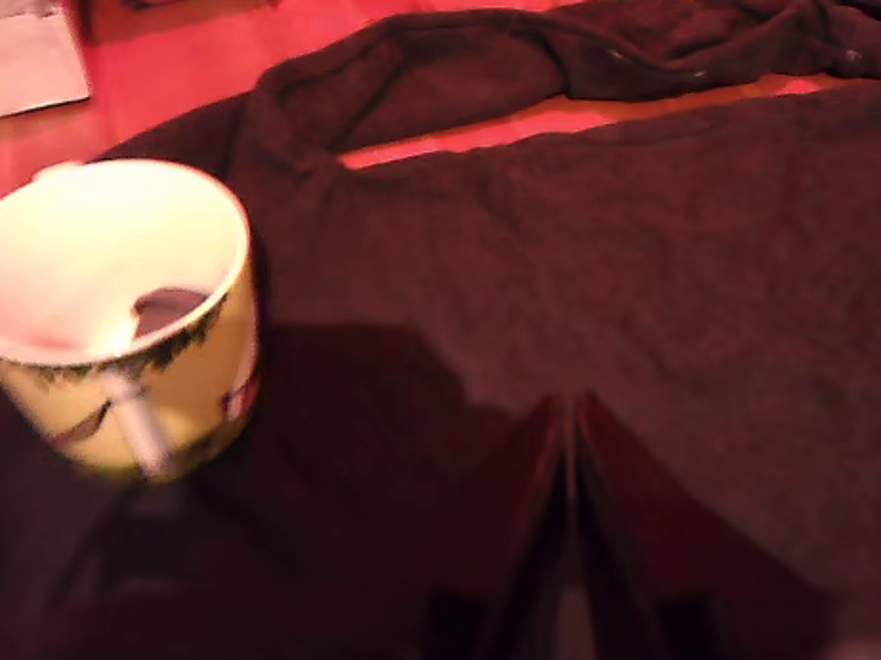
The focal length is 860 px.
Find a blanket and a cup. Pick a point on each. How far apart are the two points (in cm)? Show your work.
Blanket: at (775, 300), depth ≈ 37.3 cm
Cup: at (100, 311), depth ≈ 29.8 cm
Difference in the image plane ≈ 25.4 cm
Depth difference = 37.3 − 29.8 = 7.5 cm
Straight-line distance = √(difference in the image plane² + depth difference²) = √(25.4² + 7.5²) = 26.5 cm
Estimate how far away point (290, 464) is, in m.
0.299
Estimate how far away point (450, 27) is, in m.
0.455
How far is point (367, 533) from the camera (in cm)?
28.5
